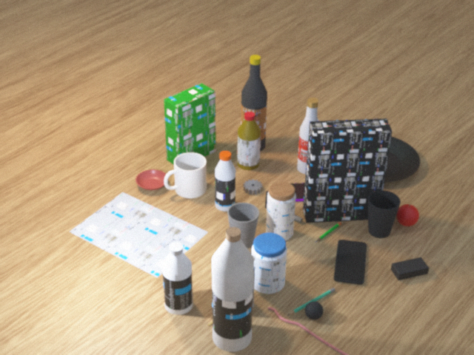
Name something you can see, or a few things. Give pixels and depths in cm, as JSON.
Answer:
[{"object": "bottle", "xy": [255, 97], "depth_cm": 225.2}, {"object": "gear", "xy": [252, 187], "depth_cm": 219.6}]

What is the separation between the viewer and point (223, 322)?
168.6 centimetres

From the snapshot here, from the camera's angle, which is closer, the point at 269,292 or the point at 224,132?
the point at 269,292

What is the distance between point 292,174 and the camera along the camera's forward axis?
89.59 inches

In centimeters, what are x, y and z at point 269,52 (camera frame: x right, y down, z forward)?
(11.9, -45.9, 288.5)

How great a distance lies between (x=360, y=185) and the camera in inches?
80.17

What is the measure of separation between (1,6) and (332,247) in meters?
1.893

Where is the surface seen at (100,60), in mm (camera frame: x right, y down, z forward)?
(-492, -423, 2824)

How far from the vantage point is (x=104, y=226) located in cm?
207.5

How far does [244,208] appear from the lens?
2.010m

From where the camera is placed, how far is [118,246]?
2012mm

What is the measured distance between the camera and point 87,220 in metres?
2.097

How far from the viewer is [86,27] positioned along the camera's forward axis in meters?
3.037

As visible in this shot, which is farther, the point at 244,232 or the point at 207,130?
the point at 207,130

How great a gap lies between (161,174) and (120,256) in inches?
13.47

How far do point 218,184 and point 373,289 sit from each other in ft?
1.628

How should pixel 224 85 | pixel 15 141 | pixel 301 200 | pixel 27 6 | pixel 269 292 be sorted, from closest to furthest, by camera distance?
pixel 269 292 < pixel 301 200 < pixel 15 141 < pixel 224 85 < pixel 27 6

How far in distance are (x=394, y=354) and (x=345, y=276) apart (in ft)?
0.834
